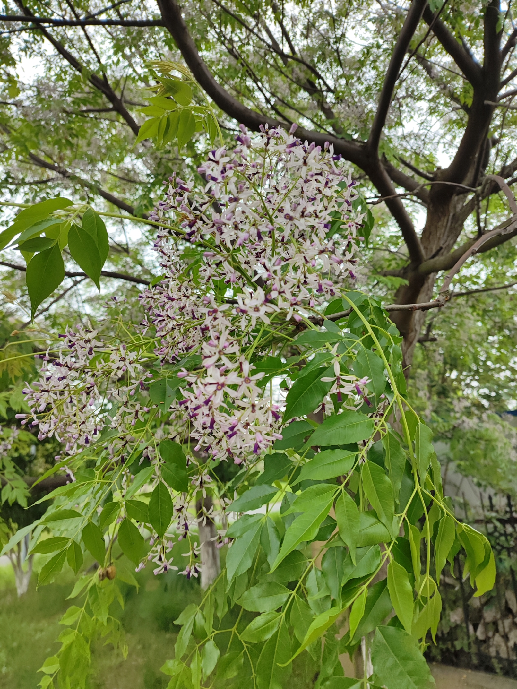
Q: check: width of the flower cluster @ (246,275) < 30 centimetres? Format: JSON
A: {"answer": true}
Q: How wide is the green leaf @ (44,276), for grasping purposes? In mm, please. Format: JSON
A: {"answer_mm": 25}
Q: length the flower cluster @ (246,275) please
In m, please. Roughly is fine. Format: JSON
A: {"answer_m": 0.26}
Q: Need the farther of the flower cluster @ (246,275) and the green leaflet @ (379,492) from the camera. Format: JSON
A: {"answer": "flower cluster"}
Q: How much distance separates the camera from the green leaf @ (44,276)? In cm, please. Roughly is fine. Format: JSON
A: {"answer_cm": 37}
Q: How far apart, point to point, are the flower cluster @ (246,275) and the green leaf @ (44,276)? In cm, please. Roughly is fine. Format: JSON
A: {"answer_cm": 16}
